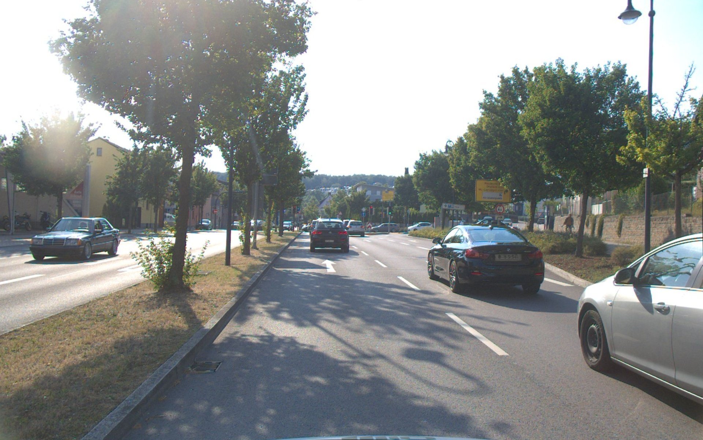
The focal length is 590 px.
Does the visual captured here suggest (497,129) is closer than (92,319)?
No

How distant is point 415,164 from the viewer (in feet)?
174

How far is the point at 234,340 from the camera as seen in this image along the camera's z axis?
7300mm

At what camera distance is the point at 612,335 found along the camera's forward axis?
5866 millimetres

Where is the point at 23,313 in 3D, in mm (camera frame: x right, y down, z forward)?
(-5102, 1413, 9053)

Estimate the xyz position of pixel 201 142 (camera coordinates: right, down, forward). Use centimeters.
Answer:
(-282, -128, 1069)

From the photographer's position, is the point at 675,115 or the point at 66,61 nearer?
the point at 66,61

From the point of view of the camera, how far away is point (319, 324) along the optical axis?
8.54 m

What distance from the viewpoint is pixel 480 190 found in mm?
38334

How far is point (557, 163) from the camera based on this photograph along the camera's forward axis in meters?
20.5

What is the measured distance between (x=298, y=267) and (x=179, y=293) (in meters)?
8.00

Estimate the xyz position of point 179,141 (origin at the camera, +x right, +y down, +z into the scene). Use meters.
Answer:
(-2.93, -1.17, 9.74)

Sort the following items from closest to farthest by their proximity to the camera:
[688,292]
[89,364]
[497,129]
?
[688,292], [89,364], [497,129]

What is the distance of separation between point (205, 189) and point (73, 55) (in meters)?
71.0

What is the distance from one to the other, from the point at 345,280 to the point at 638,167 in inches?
280

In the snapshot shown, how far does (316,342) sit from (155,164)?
50.9 meters

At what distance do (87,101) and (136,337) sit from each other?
3406 millimetres

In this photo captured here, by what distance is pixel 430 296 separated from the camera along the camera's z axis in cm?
1187

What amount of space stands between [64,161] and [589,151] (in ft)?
96.8

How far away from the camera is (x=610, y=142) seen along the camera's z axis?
20128 mm

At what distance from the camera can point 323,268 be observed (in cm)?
1800

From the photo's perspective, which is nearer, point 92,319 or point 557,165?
point 92,319

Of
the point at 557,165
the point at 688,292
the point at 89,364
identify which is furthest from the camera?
the point at 557,165
